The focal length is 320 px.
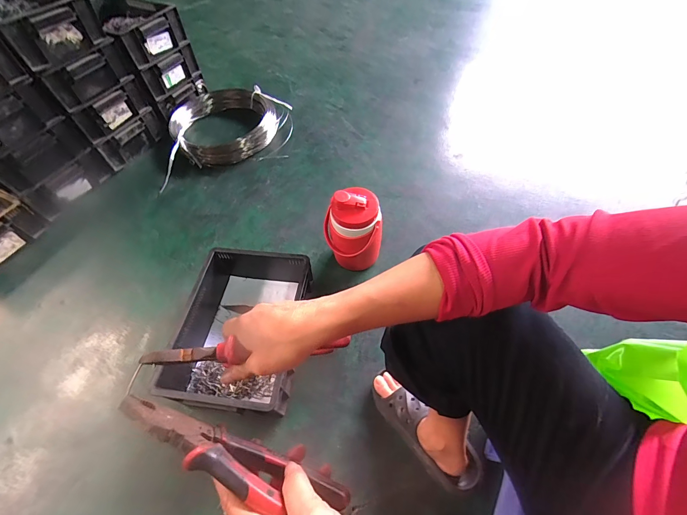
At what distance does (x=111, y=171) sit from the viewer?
1.061 meters

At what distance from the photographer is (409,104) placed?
4.458 feet

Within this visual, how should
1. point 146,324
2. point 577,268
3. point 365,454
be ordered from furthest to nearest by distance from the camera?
point 146,324 → point 365,454 → point 577,268

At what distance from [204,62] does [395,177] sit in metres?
1.078

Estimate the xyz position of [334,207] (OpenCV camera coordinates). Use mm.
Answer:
(-20, -111, 704)

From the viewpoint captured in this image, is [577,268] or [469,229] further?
[469,229]

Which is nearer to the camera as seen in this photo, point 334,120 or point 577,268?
point 577,268

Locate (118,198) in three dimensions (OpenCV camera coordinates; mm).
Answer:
(-740, -194, 1038)

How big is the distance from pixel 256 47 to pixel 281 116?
2.120ft

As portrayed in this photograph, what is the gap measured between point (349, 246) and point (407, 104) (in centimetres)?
90.9

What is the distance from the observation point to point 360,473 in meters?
0.598

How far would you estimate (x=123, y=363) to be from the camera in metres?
0.719

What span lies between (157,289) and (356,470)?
649mm

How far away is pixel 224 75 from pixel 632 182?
67.29 inches

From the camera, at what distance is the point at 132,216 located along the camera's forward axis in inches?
39.32

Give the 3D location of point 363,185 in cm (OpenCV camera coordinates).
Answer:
(6.5, -23.7, 104.0)

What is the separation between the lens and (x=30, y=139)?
33.19 inches

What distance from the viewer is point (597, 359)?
42.4 centimetres

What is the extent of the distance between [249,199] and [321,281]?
1.230 feet

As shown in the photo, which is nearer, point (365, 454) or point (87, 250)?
point (365, 454)

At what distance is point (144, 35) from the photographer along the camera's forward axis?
3.255ft

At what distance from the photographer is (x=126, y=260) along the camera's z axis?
2.931 ft

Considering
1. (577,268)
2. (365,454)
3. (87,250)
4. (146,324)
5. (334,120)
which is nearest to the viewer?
(577,268)
